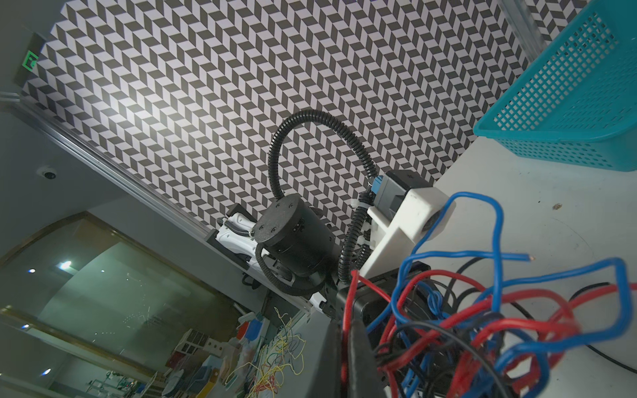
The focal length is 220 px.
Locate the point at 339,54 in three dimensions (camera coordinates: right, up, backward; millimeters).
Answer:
(17, 378, -588)

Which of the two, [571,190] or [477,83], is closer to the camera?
[571,190]

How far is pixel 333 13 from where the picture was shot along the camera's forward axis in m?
0.555

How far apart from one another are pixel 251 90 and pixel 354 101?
0.285 m

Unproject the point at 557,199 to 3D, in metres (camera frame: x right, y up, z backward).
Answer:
(0.377, 0.011, -0.373)

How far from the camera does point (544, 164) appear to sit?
43.0 centimetres

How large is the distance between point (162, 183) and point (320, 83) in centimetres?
54.3

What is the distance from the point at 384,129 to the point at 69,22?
78.4 cm

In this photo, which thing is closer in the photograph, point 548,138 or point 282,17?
point 548,138

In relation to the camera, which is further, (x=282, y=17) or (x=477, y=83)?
(x=477, y=83)

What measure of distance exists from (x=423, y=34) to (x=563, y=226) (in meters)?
0.530

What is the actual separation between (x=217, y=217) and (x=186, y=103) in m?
0.316

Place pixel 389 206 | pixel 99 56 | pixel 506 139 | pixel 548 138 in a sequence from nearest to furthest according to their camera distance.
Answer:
pixel 389 206 → pixel 548 138 → pixel 506 139 → pixel 99 56

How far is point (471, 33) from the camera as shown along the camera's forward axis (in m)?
0.595

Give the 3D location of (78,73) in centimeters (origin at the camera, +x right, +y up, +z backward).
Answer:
(-61.2, 29.7, -53.3)

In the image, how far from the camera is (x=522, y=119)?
19.62 inches

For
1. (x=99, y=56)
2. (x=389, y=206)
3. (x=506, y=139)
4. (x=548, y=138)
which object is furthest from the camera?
(x=99, y=56)

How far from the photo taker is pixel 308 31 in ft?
1.848

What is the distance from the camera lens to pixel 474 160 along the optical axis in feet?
1.981

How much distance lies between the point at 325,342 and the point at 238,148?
0.668 meters

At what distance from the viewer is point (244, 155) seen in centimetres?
65.7

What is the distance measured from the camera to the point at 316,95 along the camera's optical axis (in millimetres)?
618

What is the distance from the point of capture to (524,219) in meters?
0.398
